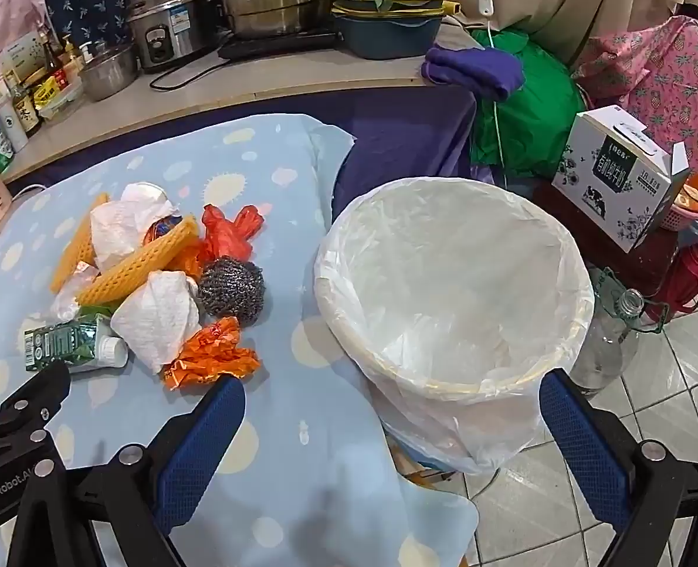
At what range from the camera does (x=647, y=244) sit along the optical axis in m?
0.655

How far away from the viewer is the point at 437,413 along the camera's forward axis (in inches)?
10.61

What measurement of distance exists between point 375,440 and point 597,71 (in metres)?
1.066

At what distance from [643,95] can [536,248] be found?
905 mm

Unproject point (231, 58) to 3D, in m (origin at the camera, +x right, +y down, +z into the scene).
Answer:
(-0.290, -0.517, 0.700)

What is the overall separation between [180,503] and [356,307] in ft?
0.839

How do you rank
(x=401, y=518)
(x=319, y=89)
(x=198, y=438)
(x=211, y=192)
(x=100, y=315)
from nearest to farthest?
(x=198, y=438) < (x=401, y=518) < (x=100, y=315) < (x=211, y=192) < (x=319, y=89)

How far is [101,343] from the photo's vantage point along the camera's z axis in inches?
11.11

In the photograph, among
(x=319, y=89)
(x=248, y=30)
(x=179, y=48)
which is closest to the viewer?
(x=319, y=89)

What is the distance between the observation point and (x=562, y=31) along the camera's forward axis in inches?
30.74

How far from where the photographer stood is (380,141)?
77.4 centimetres

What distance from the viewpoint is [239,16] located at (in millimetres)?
639

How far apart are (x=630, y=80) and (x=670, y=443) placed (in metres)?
1.152

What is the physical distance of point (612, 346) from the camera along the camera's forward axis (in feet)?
2.420

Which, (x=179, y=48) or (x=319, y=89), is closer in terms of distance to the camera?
(x=319, y=89)

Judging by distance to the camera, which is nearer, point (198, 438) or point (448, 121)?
point (198, 438)

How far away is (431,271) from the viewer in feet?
1.603

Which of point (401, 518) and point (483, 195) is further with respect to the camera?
point (483, 195)

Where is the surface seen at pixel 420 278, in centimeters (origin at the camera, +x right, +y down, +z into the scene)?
(9.9, -0.6, 49.8)

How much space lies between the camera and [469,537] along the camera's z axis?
0.779 feet

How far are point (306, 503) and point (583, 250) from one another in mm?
811

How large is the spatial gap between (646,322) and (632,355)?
470mm

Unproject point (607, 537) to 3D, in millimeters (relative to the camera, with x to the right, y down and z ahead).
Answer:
(703, 746, 643)
